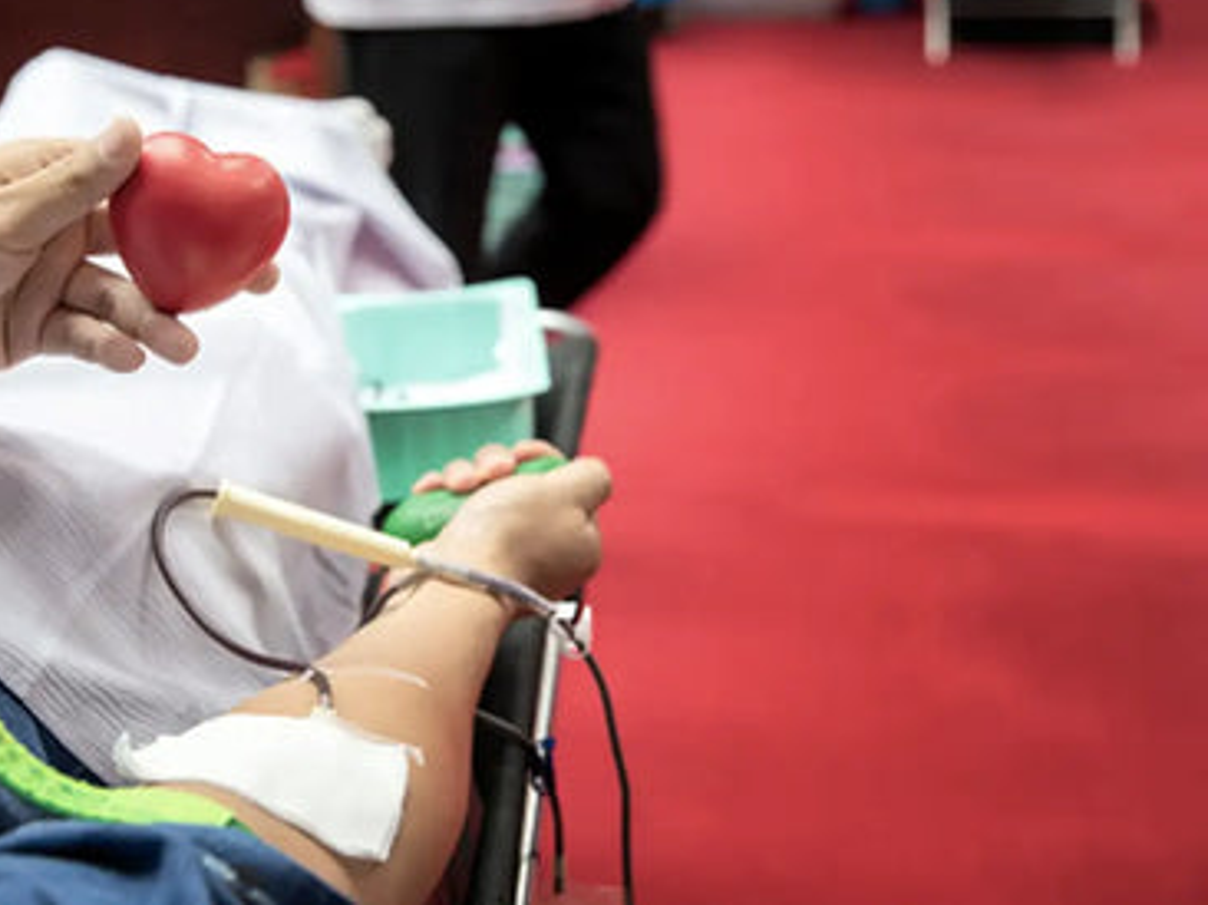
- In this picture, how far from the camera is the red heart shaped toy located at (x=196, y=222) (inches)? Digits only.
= 44.5
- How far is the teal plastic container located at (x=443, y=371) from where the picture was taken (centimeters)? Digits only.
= 153.1
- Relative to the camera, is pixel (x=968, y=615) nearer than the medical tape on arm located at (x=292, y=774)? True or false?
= false
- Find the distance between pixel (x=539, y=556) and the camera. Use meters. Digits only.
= 1.197
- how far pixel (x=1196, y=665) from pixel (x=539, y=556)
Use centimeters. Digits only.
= 91.6
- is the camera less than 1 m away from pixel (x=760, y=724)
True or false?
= false
